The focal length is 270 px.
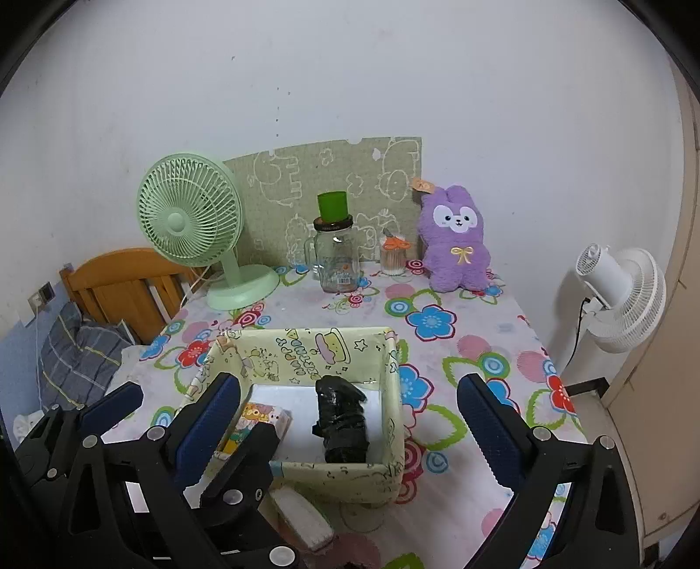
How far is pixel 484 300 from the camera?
0.457 meters

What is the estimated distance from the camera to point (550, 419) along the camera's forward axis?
0.777ft

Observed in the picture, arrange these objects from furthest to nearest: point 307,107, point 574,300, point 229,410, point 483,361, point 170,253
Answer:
1. point 574,300
2. point 307,107
3. point 170,253
4. point 483,361
5. point 229,410

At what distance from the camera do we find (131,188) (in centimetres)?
55.0

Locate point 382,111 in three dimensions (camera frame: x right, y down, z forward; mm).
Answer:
(71, -385, 450)

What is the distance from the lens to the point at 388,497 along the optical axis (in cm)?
18.7

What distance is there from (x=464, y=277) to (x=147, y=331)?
1066 mm

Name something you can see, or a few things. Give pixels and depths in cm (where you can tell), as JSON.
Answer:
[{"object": "purple plush rabbit", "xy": [455, 241], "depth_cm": 46.5}, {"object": "colourful cartoon tissue pack", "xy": [256, 417]}, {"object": "white fan", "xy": [621, 302]}, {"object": "pale yellow cartoon-print box", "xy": [341, 477], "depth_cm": 15.3}]

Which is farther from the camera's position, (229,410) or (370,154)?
(370,154)

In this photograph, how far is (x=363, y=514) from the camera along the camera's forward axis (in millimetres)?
195

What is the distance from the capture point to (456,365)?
34.1cm

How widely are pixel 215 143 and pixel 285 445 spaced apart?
627mm

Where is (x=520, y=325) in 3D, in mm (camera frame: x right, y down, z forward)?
(291, 43, 386)

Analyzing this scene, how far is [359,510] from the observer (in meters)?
0.199

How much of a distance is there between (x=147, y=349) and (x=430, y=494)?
538mm

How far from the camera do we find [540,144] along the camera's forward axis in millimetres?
425

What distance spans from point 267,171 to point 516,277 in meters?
0.679

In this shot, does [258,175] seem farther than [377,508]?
Yes
